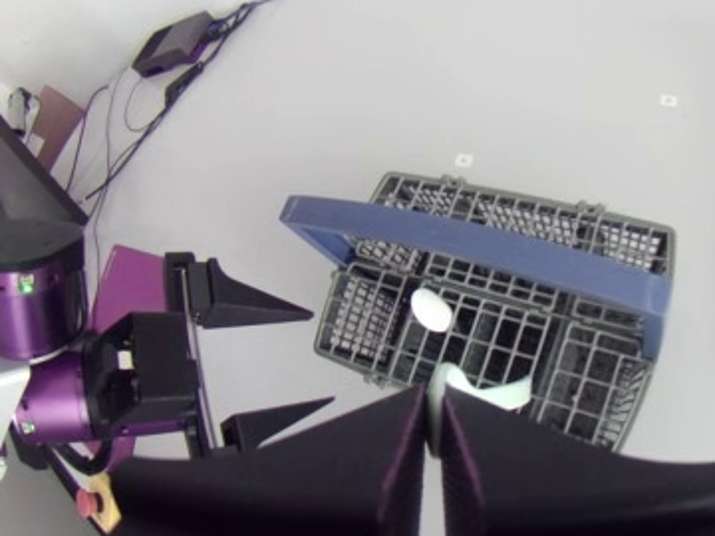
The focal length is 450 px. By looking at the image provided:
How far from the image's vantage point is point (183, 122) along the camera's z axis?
786mm

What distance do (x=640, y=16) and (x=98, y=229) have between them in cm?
99.8

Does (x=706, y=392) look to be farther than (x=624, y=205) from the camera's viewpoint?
No

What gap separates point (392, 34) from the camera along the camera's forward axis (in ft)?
1.937

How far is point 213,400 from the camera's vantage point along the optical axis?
0.517 meters

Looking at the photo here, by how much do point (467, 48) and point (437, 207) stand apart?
1.048 feet

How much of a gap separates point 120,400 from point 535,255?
7.74 inches

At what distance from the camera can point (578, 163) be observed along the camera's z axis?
0.394 m

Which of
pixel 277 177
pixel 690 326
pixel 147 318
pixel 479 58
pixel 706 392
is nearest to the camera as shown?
pixel 147 318

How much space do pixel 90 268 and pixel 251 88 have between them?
46.9 cm

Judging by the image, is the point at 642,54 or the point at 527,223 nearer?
the point at 527,223

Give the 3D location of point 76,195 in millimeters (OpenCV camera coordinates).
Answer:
(-717, -180, 970)

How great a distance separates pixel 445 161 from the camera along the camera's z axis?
1.538 ft

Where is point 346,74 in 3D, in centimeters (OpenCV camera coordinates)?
(-2.3, -27.4, 60.3)

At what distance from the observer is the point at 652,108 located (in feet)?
1.220

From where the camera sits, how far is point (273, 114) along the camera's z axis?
25.51 inches

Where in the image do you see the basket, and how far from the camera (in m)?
(362,320), 0.315 m

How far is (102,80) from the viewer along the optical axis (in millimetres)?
1449
